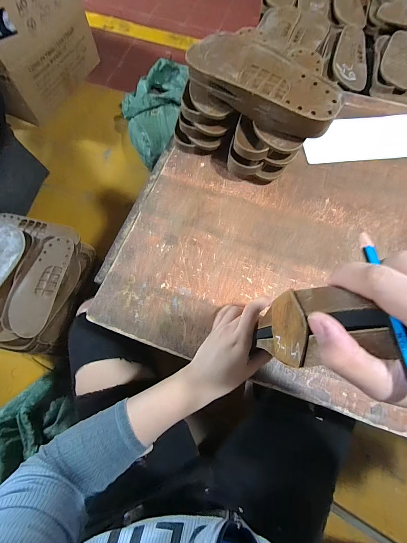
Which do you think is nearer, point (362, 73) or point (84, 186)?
point (362, 73)

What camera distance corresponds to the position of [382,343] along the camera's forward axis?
0.502 feet

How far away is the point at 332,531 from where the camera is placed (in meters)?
0.819

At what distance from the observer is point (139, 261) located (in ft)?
1.412

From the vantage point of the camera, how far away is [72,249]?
2.123ft

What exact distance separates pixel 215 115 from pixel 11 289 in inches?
22.47

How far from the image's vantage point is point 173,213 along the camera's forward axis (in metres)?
0.457

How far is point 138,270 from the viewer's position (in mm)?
424

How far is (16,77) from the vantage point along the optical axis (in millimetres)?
1046

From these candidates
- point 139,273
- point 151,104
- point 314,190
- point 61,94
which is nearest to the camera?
point 139,273

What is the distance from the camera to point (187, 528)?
0.245 meters

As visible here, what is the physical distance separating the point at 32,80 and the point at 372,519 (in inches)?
76.63

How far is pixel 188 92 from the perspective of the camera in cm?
45.2

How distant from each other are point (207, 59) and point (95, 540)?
579mm

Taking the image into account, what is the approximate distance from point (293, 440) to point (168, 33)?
198.6 centimetres

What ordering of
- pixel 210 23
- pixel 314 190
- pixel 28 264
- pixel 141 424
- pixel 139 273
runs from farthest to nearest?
1. pixel 210 23
2. pixel 28 264
3. pixel 314 190
4. pixel 139 273
5. pixel 141 424

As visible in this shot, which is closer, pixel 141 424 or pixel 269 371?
pixel 141 424

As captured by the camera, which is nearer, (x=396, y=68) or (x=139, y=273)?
(x=139, y=273)

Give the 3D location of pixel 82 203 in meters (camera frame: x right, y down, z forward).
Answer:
(-0.484, -0.271, 1.075)

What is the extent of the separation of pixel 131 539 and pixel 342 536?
93.6cm

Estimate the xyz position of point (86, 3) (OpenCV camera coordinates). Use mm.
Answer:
(-644, -1470, 1476)

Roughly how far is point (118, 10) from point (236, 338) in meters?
2.026

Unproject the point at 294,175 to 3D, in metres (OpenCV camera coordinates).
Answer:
(0.164, -0.173, 0.483)
